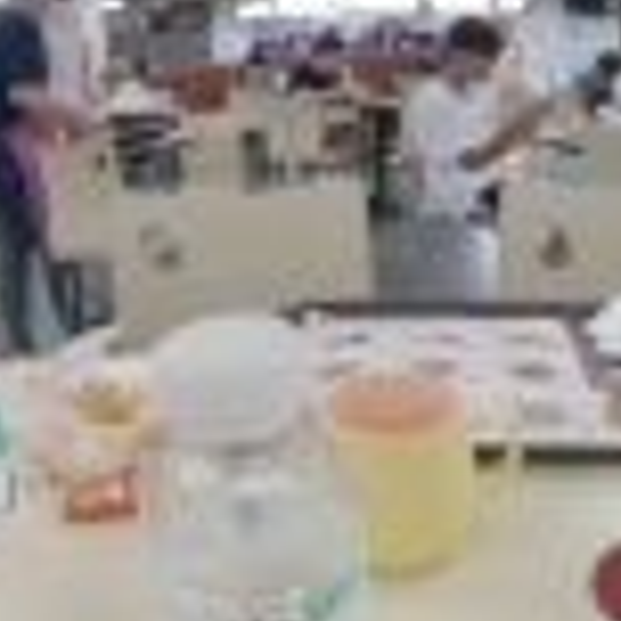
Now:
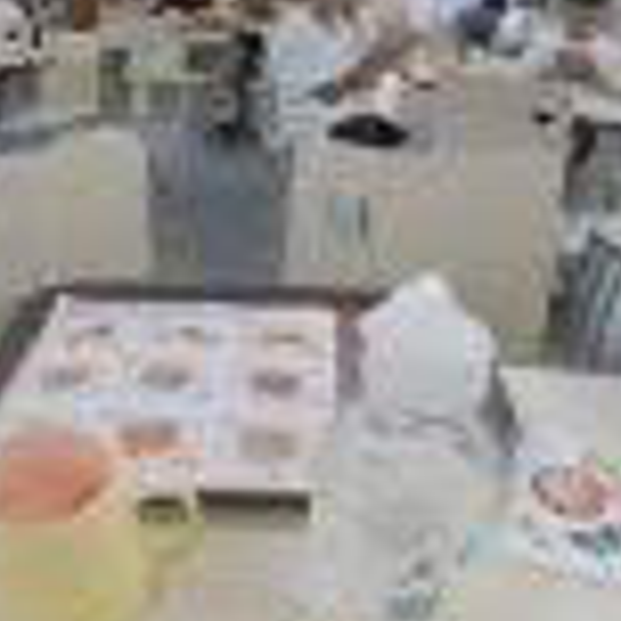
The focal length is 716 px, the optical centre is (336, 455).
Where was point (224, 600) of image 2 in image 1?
[535, 528]
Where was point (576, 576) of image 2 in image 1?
out of view
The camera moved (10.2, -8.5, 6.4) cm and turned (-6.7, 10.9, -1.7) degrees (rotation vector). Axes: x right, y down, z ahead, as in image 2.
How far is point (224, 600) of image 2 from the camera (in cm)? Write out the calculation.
Match in image 1: (535, 528)
Lens distortion: too large to triangulate
Estimated depth ≈ 39.4 cm
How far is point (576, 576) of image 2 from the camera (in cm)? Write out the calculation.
Match in image 1: out of view, so can't triangulate
Estimated depth ≈ 42.9 cm
